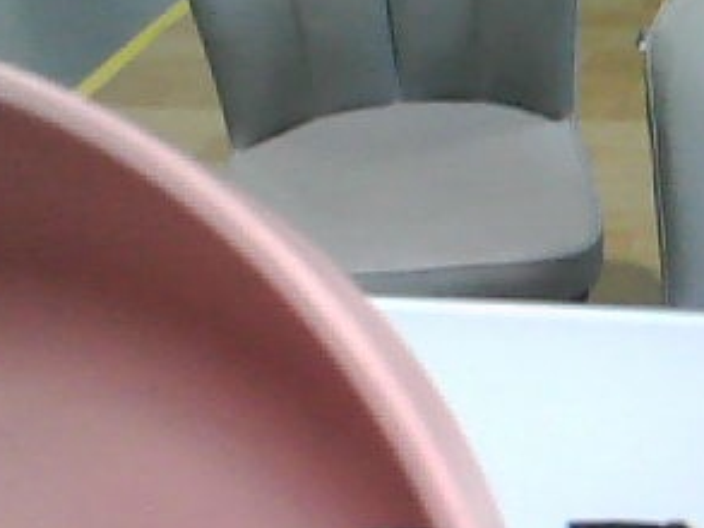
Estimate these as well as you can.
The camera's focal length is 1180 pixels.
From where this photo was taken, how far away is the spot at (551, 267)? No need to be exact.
126 centimeters

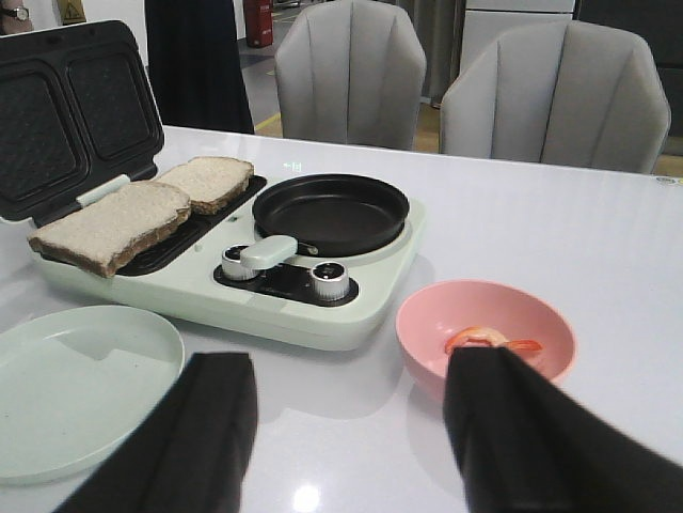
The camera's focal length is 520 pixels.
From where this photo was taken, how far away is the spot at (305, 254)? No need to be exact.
50 centimeters

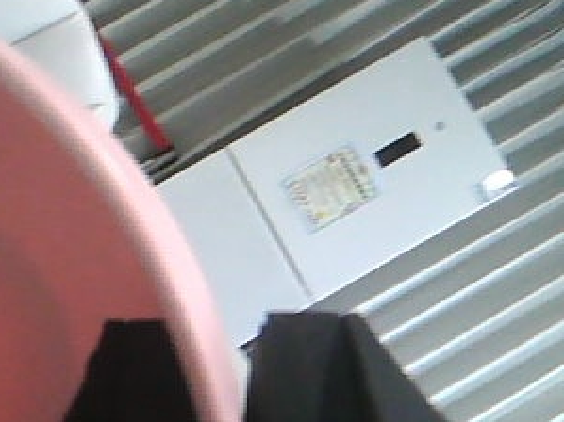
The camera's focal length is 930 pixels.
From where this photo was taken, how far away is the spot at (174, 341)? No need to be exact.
10 centimeters

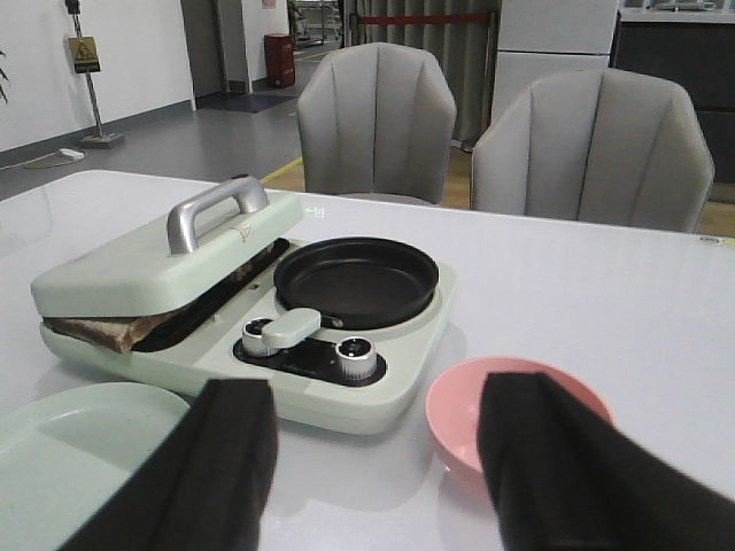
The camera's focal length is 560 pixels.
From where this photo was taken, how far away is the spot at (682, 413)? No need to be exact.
50 centimeters

